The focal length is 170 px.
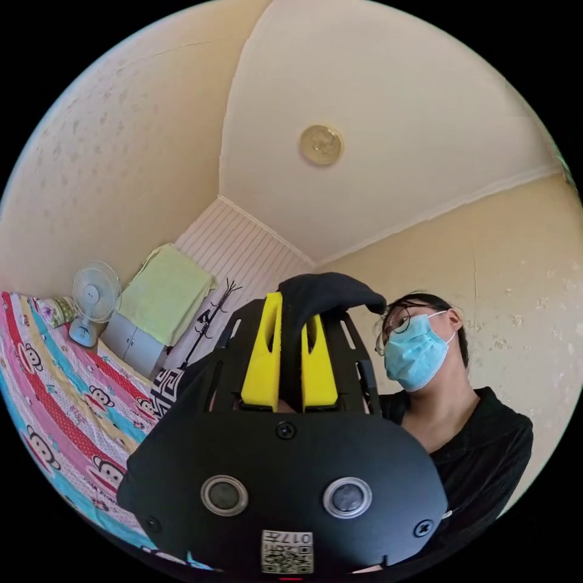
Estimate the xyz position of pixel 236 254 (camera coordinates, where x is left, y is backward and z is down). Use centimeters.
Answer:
(95.9, -274.0, -73.6)

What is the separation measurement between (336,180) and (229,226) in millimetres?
1979

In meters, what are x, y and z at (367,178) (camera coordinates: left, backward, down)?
(-0.729, -1.352, -1.168)

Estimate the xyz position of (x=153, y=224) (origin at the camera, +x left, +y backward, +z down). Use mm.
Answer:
(1661, -1519, -874)

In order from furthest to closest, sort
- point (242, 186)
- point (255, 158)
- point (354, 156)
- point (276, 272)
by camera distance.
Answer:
point (276, 272)
point (242, 186)
point (255, 158)
point (354, 156)

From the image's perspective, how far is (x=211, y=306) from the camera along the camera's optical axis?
7.613 ft

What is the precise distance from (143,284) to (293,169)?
92.13 inches

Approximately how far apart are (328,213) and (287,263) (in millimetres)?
1314

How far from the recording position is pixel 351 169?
133.3cm

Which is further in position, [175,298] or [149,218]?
[175,298]

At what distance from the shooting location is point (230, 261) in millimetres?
2682

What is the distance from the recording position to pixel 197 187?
5.955ft

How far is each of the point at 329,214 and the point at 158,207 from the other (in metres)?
2.097

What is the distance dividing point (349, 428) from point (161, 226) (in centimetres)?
255.1

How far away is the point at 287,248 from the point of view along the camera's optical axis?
3.172 m

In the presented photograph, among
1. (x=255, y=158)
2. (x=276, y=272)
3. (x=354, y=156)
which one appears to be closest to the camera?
(x=354, y=156)

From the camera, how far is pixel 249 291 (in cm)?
276.3

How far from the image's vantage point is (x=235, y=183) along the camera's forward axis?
7.125 feet

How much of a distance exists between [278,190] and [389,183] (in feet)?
4.590

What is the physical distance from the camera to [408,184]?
1163mm

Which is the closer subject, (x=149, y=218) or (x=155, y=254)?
(x=149, y=218)

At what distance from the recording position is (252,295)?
272.2 centimetres

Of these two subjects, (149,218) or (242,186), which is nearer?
(149,218)
